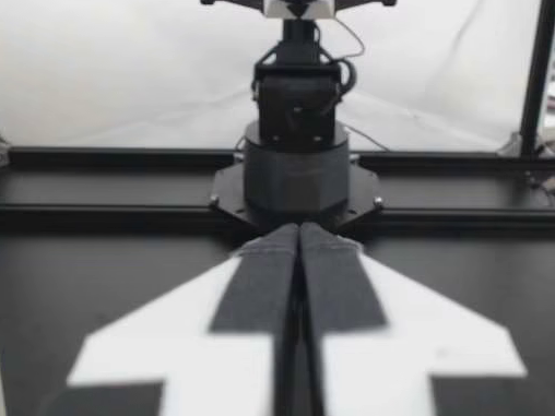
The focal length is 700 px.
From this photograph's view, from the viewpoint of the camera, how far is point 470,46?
83.9 centimetres

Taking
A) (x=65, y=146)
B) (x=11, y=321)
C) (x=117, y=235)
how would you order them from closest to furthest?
(x=11, y=321)
(x=117, y=235)
(x=65, y=146)

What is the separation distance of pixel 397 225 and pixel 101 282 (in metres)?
0.298

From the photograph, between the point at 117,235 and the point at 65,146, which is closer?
the point at 117,235

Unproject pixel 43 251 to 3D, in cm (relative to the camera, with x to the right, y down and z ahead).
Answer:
(-22.0, 4.1, 66.4)

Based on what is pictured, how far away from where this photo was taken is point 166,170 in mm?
797

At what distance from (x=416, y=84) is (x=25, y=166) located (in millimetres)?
477

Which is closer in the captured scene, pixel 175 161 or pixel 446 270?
pixel 446 270

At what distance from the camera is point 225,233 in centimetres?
68.7

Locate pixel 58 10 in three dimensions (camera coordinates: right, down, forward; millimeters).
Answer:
(-244, -221, 789)

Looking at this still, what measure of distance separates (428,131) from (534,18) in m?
0.184

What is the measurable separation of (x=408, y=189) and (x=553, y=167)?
0.647ft

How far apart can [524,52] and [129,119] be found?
0.488m

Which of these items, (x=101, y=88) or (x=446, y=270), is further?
(x=101, y=88)

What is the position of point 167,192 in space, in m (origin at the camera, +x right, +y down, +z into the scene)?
(-0.117, -0.016, 0.749)

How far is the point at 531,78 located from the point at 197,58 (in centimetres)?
40.3

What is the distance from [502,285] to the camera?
619 mm

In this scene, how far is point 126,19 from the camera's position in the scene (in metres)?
0.801

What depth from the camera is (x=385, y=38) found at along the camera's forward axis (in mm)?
833

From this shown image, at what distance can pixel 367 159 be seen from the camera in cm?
82.9

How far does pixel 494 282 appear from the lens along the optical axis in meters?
0.623

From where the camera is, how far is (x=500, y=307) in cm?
58.9

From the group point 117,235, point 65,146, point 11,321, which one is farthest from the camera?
point 65,146
